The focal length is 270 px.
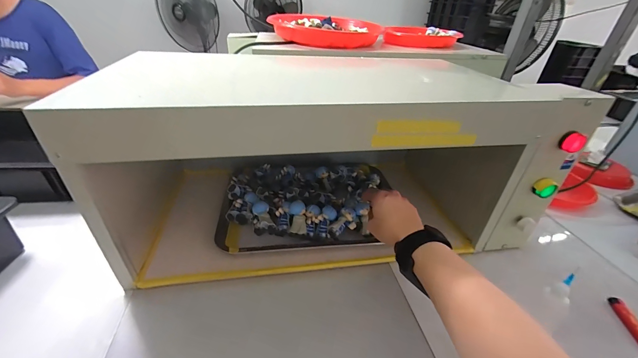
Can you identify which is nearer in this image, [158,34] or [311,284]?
[311,284]

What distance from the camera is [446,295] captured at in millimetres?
258

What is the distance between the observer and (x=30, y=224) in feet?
1.67

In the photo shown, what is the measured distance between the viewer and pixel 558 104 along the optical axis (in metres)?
0.36

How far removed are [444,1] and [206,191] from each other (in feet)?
7.54

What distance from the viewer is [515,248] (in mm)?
502

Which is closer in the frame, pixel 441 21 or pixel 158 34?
pixel 158 34

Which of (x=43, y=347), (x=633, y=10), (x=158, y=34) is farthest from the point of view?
(x=158, y=34)

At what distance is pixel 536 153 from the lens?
39.0cm

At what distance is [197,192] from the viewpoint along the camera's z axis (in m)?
0.60

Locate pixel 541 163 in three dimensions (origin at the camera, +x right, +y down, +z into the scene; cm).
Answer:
(32.8, -2.3, 40.4)

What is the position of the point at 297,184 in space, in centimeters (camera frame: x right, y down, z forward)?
(-4.7, 1.3, 59.2)

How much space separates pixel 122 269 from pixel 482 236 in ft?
1.84

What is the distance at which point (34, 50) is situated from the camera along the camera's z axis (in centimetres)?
100.3

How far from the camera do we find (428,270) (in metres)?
0.29

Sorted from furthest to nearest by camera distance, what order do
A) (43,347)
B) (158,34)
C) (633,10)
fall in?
(158,34) → (633,10) → (43,347)

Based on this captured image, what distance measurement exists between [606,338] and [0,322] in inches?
33.00

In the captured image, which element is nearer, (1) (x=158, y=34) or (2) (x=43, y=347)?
(2) (x=43, y=347)

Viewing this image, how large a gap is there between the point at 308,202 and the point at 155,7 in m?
1.87

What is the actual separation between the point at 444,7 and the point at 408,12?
1.461 ft

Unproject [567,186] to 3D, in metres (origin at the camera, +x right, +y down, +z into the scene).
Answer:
(0.555, 0.017, 0.613)

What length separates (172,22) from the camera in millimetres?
1780

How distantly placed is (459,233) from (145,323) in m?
0.53
